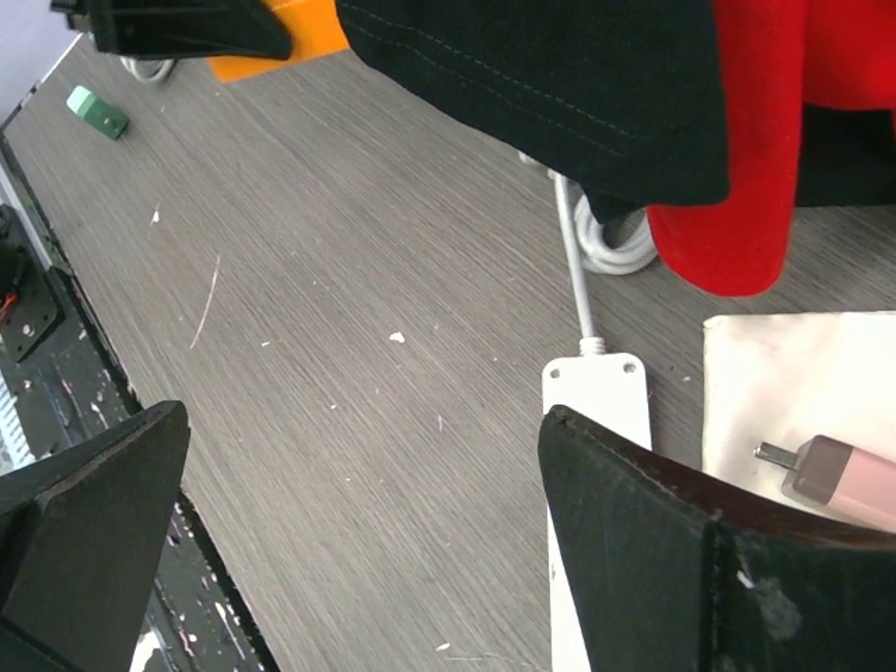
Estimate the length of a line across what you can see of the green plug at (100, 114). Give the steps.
Real size ≈ 6.1 cm
Endpoints: (70, 94), (123, 130)
Apparent size = √((123 − 70)² + (130 − 94)²) = 64 px
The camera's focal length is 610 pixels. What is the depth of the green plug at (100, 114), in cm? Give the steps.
Distance from the camera = focal length × real size ÷ apparent size = 610 × 6.1 ÷ 64 = 58.1 cm
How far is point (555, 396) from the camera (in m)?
0.326
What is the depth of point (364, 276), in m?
0.422
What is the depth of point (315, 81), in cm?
50.0
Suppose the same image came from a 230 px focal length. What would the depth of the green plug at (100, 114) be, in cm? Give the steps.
Distance from the camera = focal length × real size ÷ apparent size = 230 × 6.1 ÷ 64 = 21.9 cm
